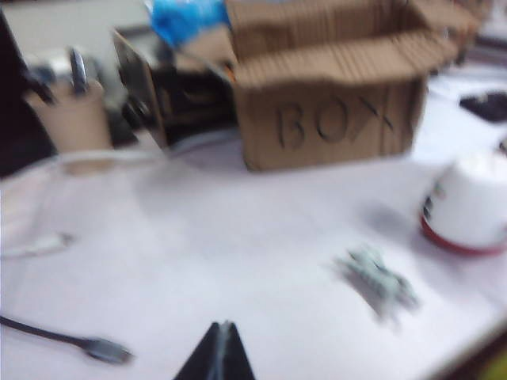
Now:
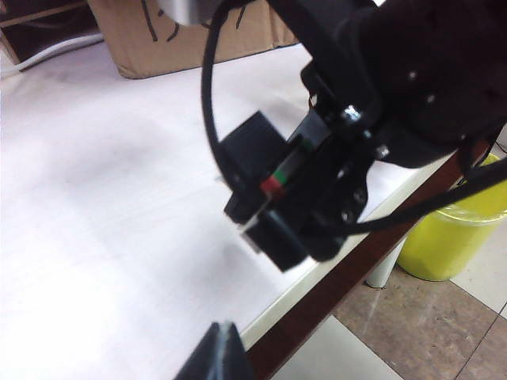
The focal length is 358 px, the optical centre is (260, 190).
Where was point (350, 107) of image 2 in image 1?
moved
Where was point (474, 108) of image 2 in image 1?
moved
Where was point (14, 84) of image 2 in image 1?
[161, 166]
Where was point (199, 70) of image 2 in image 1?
[312, 171]
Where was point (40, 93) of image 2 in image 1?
[181, 175]
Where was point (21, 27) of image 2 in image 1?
[175, 123]
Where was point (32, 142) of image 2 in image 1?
[175, 216]
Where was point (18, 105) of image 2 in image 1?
[164, 184]
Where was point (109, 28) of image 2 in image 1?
[248, 134]
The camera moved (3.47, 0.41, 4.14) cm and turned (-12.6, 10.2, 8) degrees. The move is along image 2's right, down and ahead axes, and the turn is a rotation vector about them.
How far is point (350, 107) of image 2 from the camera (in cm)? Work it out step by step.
Same point in image 1: it moved, so can't triangulate
Depth ≈ 12.9 cm
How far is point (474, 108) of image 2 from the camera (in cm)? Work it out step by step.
Same point in image 1: it moved, so can't triangulate
Depth ≈ 11.2 cm
